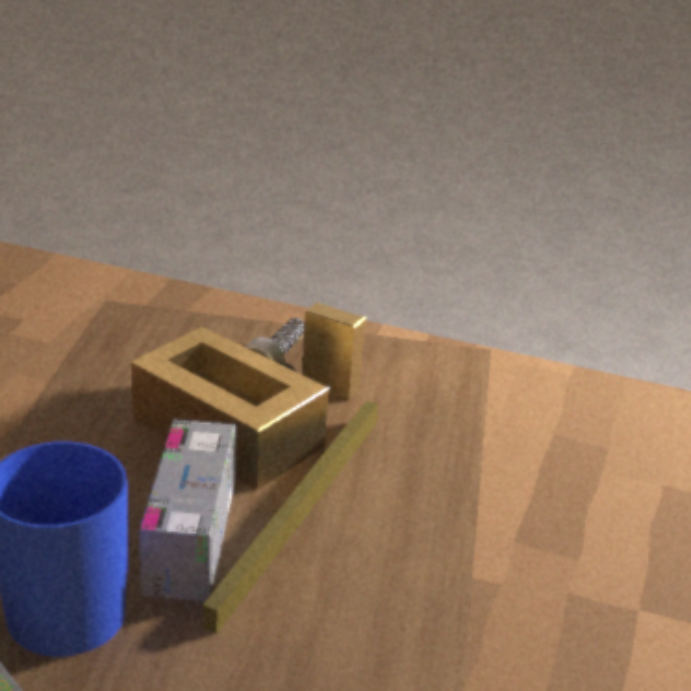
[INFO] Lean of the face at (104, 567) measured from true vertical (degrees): 2 deg
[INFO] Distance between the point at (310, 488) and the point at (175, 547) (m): 0.109 m
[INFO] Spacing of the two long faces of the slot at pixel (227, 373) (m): 0.032 m
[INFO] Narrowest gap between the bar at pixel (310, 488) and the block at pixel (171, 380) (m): 0.011 m
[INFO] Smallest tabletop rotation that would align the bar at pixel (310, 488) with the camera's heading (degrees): 21 deg
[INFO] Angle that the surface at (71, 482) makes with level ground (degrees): 89 deg
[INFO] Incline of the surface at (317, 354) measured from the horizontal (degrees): 90 deg
